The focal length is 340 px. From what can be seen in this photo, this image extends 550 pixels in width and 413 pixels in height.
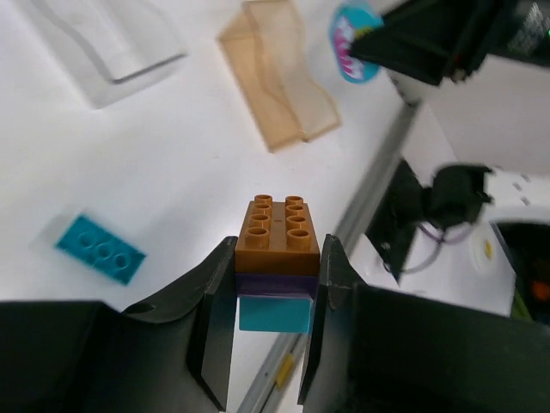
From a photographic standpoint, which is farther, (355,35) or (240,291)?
(355,35)

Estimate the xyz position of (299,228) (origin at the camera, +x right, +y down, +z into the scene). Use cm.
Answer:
(1.1, 0.8, 14.5)

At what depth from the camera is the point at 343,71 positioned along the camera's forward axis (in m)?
0.30

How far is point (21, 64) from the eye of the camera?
26.9cm

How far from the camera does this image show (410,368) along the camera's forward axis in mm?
34

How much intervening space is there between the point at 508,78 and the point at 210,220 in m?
0.61

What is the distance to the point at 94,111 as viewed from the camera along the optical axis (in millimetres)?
300

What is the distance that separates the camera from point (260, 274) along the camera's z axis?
128 millimetres

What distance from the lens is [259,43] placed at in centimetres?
43.5

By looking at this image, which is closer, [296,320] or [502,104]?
[296,320]

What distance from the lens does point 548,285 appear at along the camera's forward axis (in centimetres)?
360.3

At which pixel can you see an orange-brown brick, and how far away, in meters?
[277,228], 0.148 meters

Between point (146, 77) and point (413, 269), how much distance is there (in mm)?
522

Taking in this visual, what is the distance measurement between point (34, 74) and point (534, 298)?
4.73 meters

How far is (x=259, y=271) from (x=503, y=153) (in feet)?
2.57

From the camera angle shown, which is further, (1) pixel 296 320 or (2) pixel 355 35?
(2) pixel 355 35

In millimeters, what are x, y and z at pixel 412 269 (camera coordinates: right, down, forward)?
(247, 107, 602)

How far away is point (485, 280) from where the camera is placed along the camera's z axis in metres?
0.82
